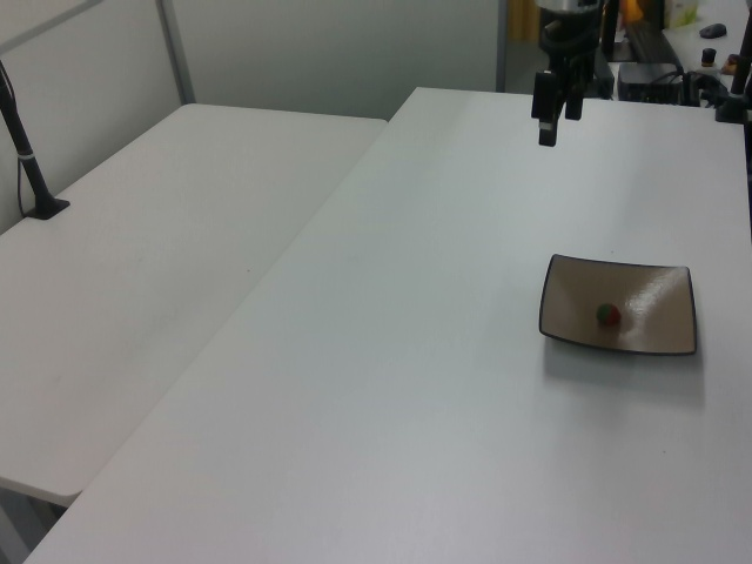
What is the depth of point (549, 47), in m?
0.885
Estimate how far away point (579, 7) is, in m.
0.838
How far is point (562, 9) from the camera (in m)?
0.856
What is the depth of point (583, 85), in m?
0.957
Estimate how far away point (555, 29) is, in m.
0.869
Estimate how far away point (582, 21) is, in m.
0.854
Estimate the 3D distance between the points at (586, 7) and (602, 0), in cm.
2.1
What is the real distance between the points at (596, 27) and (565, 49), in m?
0.044
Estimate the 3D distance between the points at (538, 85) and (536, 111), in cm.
3.3
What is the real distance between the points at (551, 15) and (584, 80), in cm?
11.2
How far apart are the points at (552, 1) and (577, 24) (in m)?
0.040
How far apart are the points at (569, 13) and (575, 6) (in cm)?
1.8
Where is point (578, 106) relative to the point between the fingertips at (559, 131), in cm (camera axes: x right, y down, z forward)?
2.9, -3.7, 1.3
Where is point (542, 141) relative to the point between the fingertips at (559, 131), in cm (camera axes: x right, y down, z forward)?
-3.3, 2.2, -3.9
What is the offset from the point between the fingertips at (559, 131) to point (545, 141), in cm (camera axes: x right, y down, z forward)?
-2.9, 2.3, -4.3
